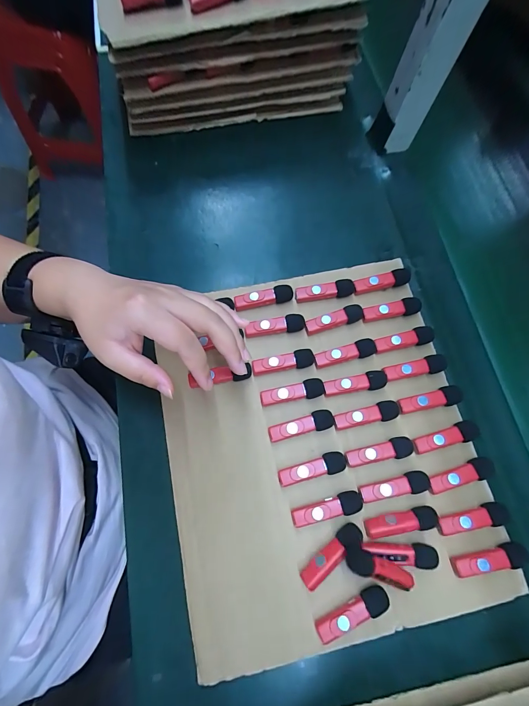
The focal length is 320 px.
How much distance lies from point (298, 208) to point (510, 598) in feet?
1.491

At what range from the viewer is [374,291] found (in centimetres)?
36.7

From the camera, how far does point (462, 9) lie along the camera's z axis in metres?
0.284

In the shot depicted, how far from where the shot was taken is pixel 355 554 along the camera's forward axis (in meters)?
0.272

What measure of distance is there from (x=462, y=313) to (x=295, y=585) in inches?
13.25

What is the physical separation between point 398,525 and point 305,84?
0.528 metres

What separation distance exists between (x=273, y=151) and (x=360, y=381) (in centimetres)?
33.4

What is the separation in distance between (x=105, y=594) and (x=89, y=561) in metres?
0.058

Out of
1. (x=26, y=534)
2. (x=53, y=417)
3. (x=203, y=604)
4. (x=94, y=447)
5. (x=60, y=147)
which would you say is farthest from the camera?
(x=60, y=147)

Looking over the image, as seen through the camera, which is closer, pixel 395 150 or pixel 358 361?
pixel 358 361

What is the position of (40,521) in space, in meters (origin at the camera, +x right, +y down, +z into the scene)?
(-0.175, 0.132, 0.249)

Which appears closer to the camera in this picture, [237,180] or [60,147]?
[237,180]

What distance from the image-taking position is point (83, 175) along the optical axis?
1222mm

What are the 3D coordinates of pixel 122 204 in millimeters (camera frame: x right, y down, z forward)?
(-180, -188, 405)

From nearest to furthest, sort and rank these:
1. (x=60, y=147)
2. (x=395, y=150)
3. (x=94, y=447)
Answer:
(x=94, y=447) < (x=395, y=150) < (x=60, y=147)

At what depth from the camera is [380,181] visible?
1.361 feet

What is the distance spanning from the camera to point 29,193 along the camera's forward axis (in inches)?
51.07

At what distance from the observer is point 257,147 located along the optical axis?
17.55 inches

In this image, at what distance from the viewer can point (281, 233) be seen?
0.411m

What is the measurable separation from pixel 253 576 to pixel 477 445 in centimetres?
24.6

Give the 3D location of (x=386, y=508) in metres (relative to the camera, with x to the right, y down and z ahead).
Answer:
(0.114, 0.146, 0.299)

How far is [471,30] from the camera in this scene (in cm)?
30.3

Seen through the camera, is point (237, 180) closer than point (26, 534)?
No
